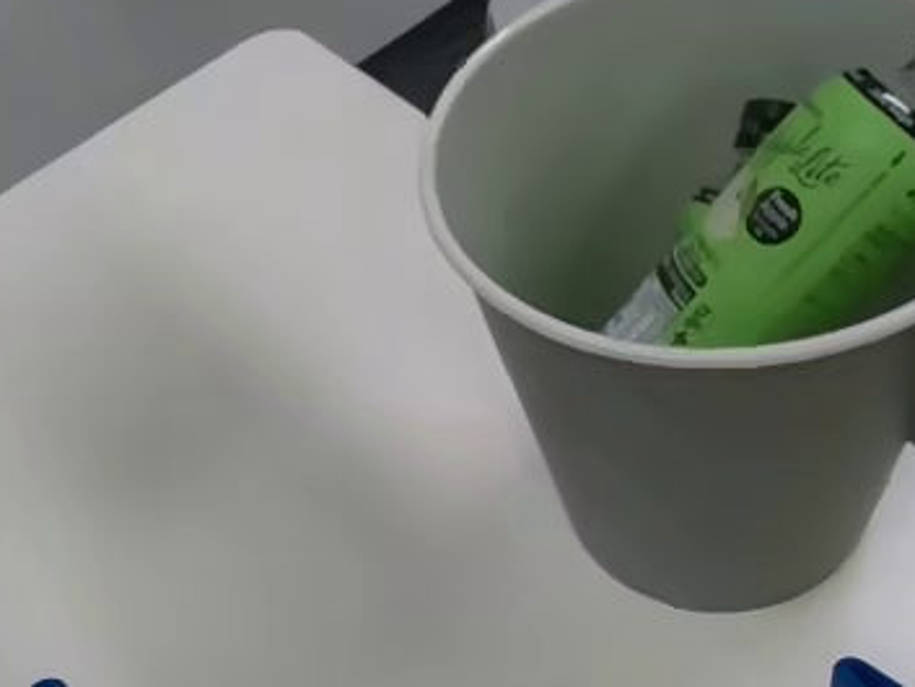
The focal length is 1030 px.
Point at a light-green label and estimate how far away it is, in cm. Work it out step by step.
Position in the image: (822, 216)
Opposite edges: (737, 174), (868, 304)
Apparent size = √((868 - 737)² + (304 - 174)²) = 185 px
Real size ≈ 6.4 cm
Distance = focal length × real size / apparent size = 1030 × 6.4 / 185 = 35.6 cm
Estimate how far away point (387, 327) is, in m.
0.63
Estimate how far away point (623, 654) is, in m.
0.48
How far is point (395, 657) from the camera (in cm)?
50.4
